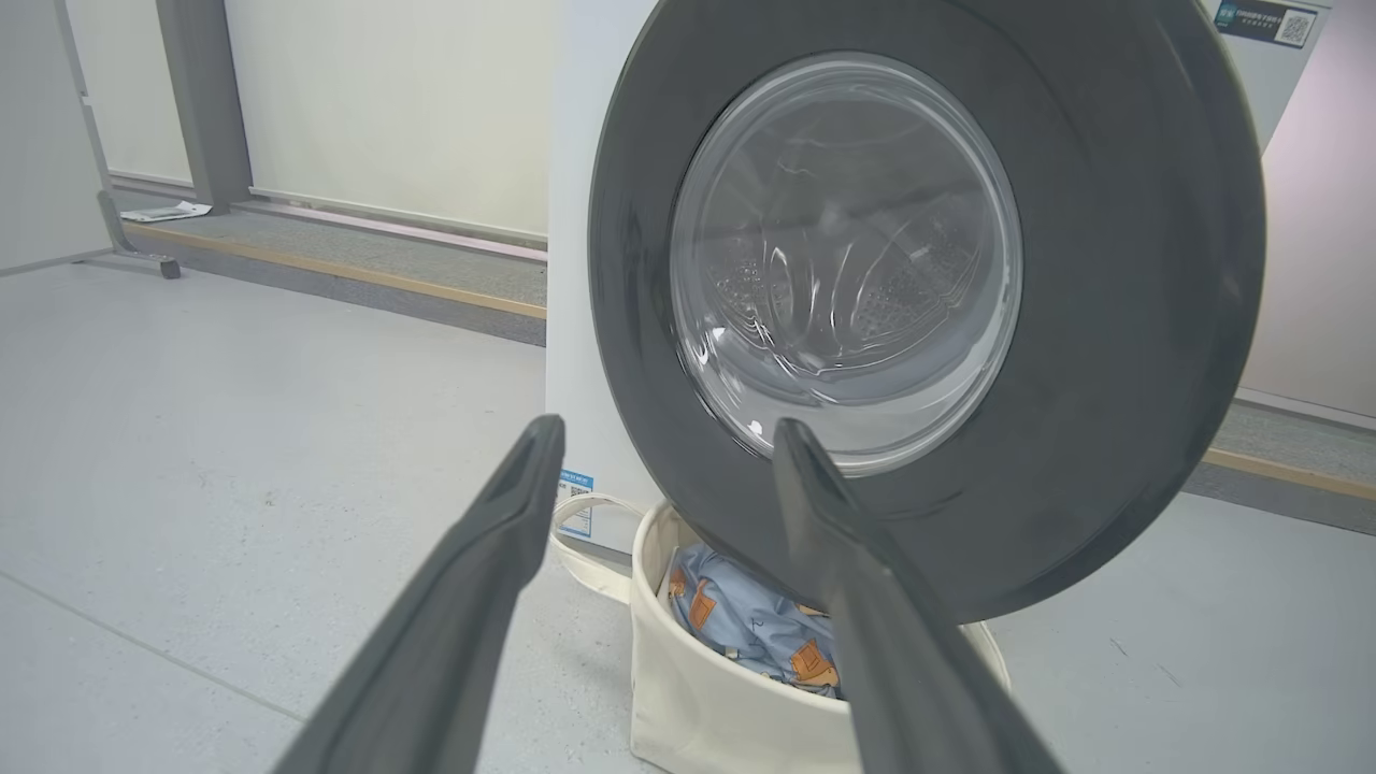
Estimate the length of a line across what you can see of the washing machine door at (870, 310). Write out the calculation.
Physical span ~ 48.4 cm
Edge pixels: (592, 310), (1257, 310)
Span in the image = 1257 - 592 = 665 px
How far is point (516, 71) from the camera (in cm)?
137.0
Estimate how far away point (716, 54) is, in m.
0.438
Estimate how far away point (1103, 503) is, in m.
0.257
